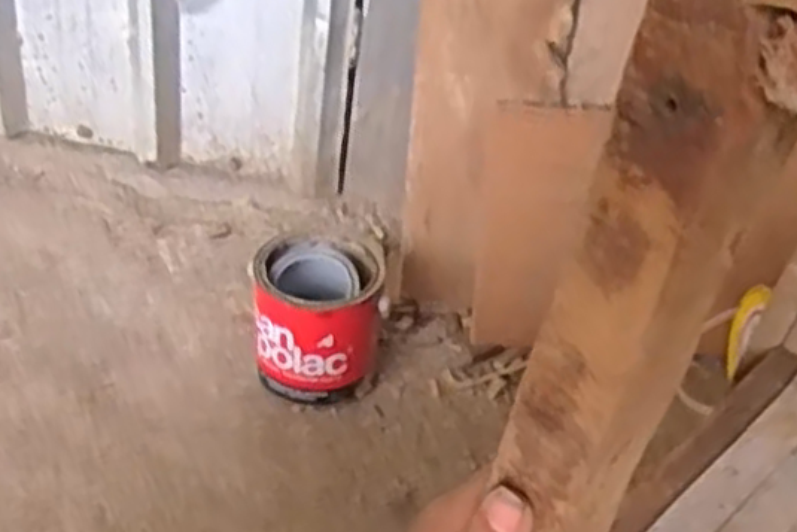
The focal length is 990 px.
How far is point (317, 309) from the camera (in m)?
1.107
